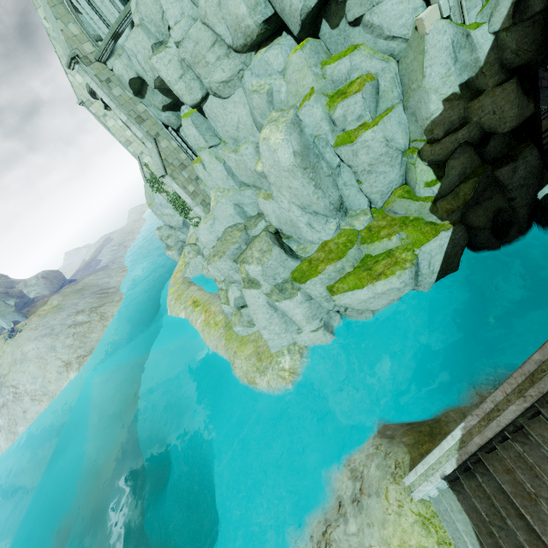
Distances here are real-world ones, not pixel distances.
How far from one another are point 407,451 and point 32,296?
49.5 m

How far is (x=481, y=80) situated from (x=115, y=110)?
17079 millimetres

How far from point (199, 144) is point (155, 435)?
20.6 meters

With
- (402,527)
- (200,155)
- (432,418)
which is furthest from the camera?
(200,155)

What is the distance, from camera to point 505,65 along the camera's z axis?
795 cm

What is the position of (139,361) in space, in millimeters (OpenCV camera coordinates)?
(-14832, 9714, 30328)

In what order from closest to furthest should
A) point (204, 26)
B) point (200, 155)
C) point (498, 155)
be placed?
point (498, 155) → point (204, 26) → point (200, 155)

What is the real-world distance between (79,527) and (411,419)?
26.5 metres

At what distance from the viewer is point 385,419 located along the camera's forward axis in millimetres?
9453

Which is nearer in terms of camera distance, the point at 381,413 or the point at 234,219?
the point at 381,413

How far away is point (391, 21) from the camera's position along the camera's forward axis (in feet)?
27.5

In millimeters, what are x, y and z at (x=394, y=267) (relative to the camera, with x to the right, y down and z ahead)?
(4449, -237, 10133)

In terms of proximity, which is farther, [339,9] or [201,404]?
[201,404]

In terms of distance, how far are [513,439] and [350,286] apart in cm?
659

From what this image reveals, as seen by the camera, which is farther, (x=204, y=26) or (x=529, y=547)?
(x=204, y=26)

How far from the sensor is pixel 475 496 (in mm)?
5484

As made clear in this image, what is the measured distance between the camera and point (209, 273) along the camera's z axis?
2455 centimetres

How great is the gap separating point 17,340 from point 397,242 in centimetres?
4235

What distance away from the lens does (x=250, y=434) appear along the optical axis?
1254cm

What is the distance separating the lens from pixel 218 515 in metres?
11.7

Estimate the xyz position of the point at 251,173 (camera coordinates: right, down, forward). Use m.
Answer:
(-1.24, -5.48, 14.94)

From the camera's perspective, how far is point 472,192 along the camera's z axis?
9516mm

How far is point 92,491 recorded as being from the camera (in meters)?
22.8
